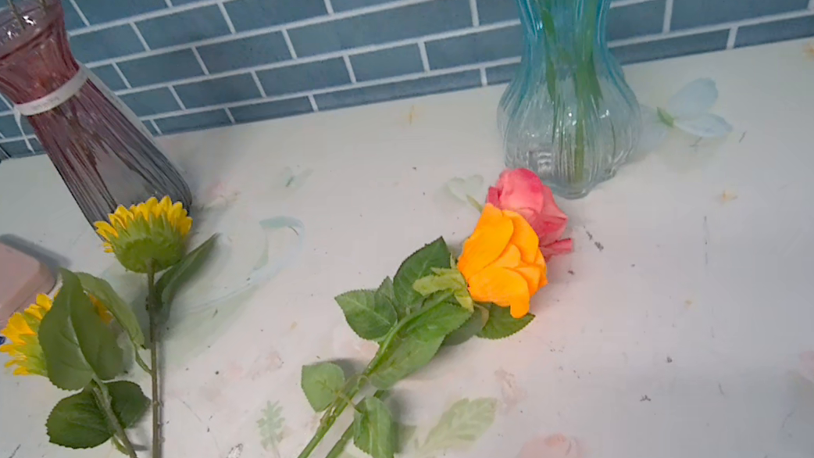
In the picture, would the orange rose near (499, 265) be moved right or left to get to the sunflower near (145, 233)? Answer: left
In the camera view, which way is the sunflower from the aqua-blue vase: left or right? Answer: left
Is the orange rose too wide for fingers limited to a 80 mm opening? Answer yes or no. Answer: No
